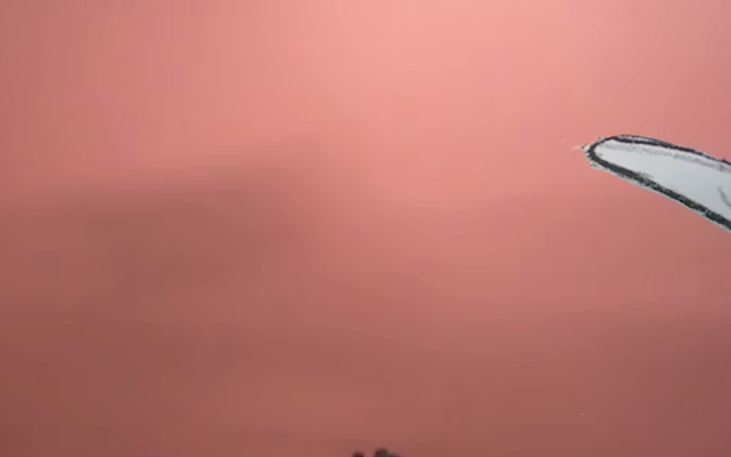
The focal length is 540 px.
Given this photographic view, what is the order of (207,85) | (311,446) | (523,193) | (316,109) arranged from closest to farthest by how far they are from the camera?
(523,193) → (316,109) → (207,85) → (311,446)

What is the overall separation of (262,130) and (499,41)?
0.604ft

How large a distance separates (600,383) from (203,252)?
0.319 m

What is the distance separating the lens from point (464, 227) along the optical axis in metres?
0.374

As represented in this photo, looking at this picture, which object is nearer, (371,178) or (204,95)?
(371,178)

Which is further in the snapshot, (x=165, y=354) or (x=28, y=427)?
(x=28, y=427)

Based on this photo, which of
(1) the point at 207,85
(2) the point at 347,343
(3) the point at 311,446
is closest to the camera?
(1) the point at 207,85

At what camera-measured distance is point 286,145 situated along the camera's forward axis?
1.316 ft

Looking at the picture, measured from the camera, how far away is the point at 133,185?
465 millimetres

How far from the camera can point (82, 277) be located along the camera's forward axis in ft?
1.715

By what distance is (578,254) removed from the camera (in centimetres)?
35.3

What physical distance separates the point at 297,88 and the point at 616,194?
22.4 cm

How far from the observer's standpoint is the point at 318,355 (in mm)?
453

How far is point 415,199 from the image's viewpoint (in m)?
0.380

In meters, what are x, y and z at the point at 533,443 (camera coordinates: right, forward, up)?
(0.121, 0.407, -0.143)

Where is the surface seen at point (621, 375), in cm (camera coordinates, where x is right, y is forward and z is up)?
(16.9, 36.8, -8.9)

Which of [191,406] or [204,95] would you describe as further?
[191,406]

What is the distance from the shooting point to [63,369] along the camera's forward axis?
0.575 meters

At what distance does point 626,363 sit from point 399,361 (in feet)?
0.522

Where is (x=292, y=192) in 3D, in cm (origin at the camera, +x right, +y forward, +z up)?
(-5.7, 41.3, 2.8)

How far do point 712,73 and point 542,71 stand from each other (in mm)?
90

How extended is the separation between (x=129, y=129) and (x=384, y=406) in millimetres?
301

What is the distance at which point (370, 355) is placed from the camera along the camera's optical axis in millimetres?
435
